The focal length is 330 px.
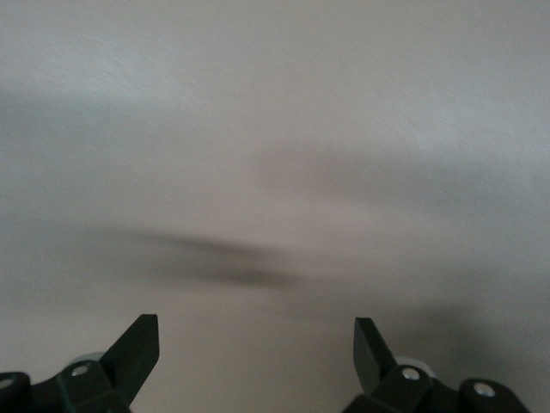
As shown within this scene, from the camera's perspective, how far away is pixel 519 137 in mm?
202

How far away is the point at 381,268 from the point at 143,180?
16.5 centimetres

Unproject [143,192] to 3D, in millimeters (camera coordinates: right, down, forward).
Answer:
(-85, -11, 211)

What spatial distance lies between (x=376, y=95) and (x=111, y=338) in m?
0.242

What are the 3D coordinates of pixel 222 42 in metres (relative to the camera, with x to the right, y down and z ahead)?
(-0.032, -0.096, 0.190)

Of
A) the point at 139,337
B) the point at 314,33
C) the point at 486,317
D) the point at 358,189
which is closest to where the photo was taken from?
the point at 139,337

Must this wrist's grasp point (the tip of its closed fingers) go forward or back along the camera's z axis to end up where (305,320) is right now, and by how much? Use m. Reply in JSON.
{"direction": "forward", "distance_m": 0.068}

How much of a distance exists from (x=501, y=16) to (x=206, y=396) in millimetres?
312

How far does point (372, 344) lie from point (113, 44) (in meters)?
0.207

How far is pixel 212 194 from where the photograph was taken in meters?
0.211

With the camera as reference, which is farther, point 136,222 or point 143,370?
point 136,222

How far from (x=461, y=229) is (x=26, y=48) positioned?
11.30 inches

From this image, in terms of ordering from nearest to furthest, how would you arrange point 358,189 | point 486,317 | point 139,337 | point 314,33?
point 139,337
point 314,33
point 358,189
point 486,317

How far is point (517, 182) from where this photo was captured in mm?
208

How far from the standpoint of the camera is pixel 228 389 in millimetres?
246

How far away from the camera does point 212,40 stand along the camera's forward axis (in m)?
0.190

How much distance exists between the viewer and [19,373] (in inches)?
4.04

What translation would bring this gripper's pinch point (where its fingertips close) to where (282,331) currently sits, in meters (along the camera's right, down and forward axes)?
(0.014, 0.023, 0.070)

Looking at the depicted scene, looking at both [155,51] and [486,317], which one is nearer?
[155,51]

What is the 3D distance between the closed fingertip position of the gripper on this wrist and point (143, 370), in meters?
0.053

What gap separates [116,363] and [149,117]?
140mm

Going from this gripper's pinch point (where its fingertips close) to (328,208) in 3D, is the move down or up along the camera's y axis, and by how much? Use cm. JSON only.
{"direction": "up", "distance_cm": 6.3}

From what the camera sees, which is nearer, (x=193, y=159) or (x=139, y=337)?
(x=139, y=337)

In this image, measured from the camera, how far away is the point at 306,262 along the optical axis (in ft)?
0.727

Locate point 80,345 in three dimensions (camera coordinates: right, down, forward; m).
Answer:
(-0.142, 0.097, 0.237)

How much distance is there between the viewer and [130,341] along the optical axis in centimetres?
12.5

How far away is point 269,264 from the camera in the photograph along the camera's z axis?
222 millimetres
